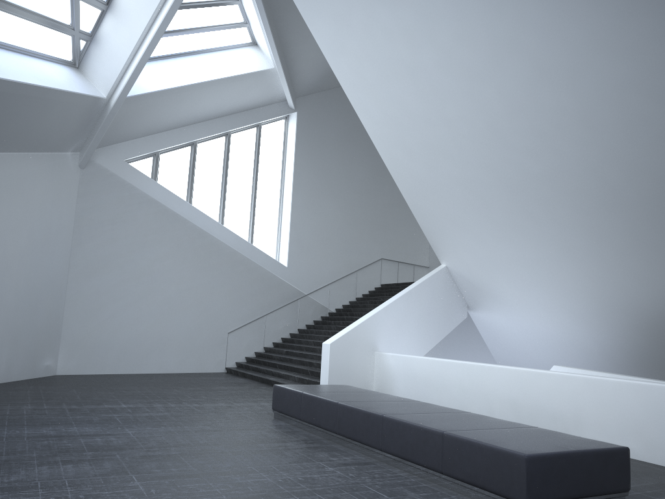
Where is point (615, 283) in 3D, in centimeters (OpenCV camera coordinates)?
(575, 69, 1168)

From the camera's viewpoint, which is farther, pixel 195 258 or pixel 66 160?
pixel 195 258

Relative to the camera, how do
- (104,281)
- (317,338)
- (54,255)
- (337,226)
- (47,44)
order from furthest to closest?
(337,226), (317,338), (104,281), (54,255), (47,44)

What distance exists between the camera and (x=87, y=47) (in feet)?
45.6

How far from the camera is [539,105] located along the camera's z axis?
946 cm

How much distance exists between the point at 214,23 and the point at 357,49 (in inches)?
243

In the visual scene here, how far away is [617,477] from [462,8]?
701cm

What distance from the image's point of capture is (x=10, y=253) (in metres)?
12.9

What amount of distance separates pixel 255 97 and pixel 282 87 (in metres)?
1.16

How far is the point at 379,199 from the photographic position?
24.7 m

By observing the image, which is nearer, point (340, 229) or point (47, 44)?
point (47, 44)

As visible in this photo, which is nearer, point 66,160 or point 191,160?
point 66,160

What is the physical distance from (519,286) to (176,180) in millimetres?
11009

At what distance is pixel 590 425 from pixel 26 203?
41.2 feet

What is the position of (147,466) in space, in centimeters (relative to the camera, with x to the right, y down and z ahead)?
(-202, 236, 627)

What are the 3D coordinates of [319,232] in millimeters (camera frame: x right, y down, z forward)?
(-485, -659, 22063)

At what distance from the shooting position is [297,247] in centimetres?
2123

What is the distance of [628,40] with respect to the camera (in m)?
7.39

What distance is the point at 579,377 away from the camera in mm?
9101

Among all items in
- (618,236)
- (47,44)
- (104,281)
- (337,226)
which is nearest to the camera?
(618,236)

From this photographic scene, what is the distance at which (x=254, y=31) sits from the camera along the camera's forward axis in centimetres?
1759

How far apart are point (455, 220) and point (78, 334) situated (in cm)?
1051

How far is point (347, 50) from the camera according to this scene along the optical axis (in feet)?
41.2
